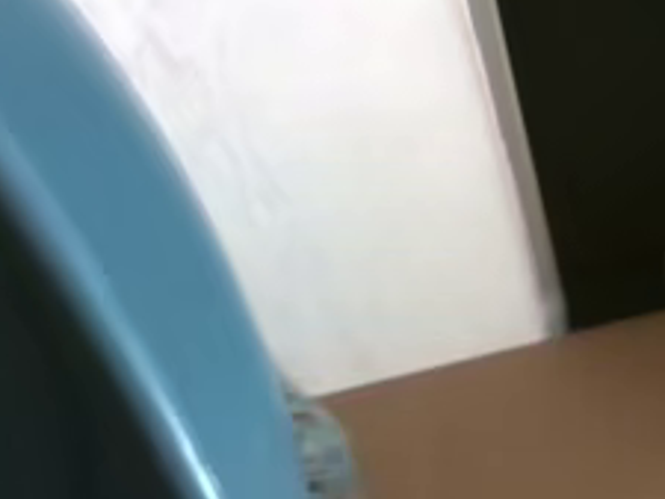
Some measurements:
I'd like the distance from the camera to the spot at pixel <314, 338>. Give it in inches. Answer: The depth is 45 inches.
I'd like the distance from the camera to the spot at pixel <412, 391>. Give it in inches. Answer: The depth is 50 inches.
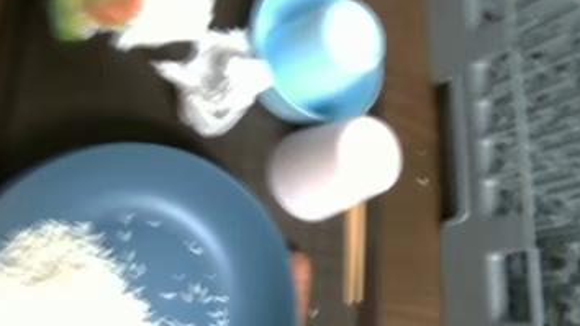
I'd like the distance from the camera to the spot at pixel <90, 215>. Give it in inches. Answer: The depth is 14 inches.
I'd like the distance from the camera to the spot at pixel <572, 154>. Give it in inches. Answer: The depth is 25 inches.
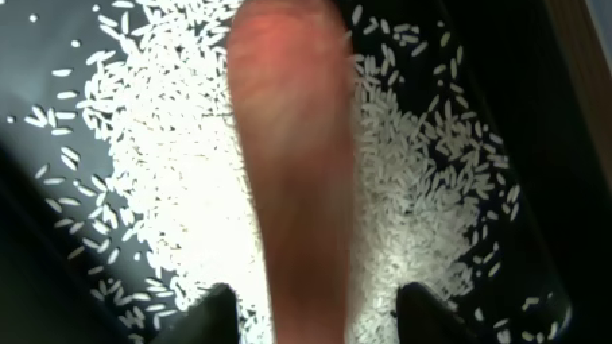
I'd like the distance from the camera to the spot at pixel <189, 139>. Give it in inches. Answer: The depth is 6 inches.
I'd like the distance from the camera to the spot at pixel <538, 26>. Give it in inches. Answer: The depth is 5 inches.
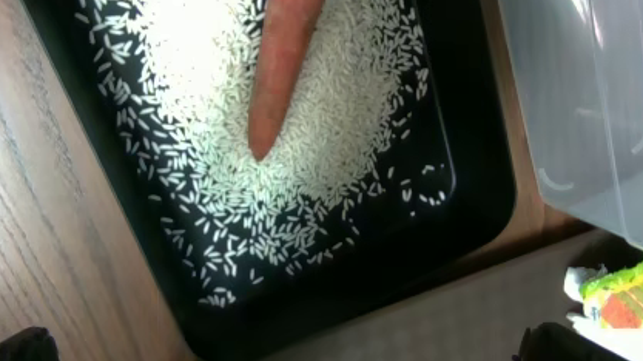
I'd like the distance from the camera to the spot at pixel <235, 2>. Give it in inches. Answer: The depth is 9 inches.
I'd like the distance from the camera to the spot at pixel <105, 150>. Give it in inches. Answer: The depth is 9 inches.
